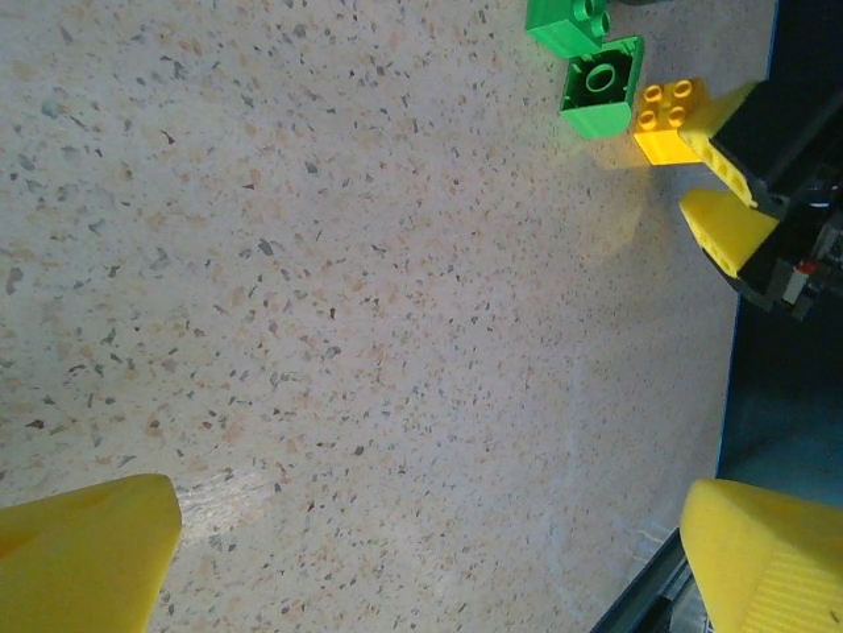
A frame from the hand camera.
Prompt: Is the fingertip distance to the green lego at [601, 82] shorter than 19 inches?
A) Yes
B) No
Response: A) Yes

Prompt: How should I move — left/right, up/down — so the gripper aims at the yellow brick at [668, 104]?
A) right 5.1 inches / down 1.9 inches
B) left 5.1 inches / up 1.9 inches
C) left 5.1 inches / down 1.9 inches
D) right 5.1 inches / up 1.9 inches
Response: D) right 5.1 inches / up 1.9 inches

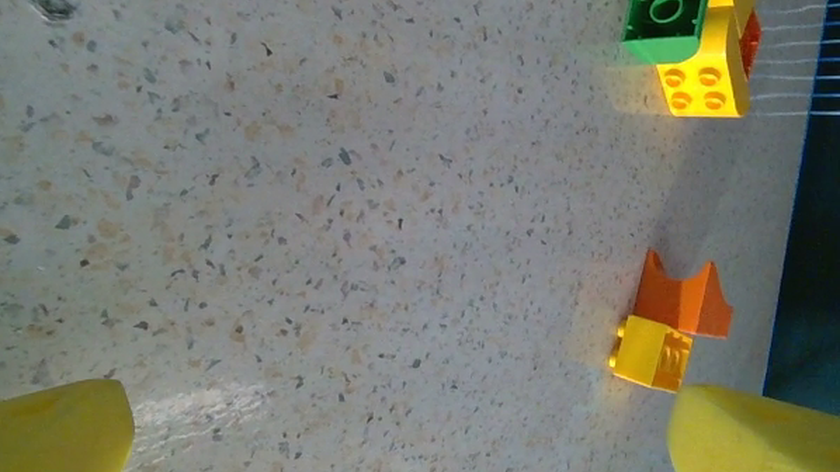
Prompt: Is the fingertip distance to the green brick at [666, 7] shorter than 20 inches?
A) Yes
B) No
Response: A) Yes

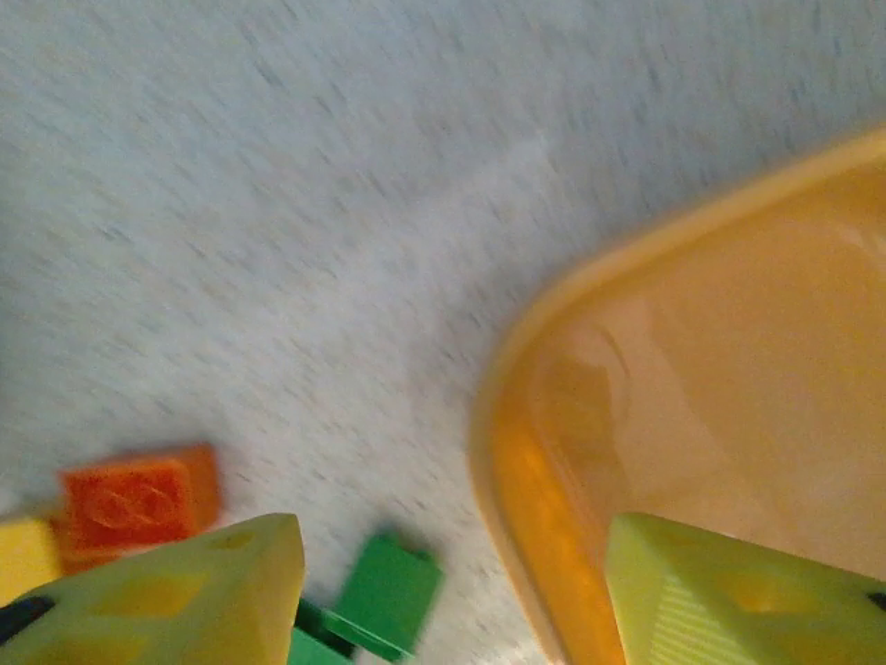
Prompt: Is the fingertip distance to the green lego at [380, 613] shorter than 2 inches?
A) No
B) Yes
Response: A) No

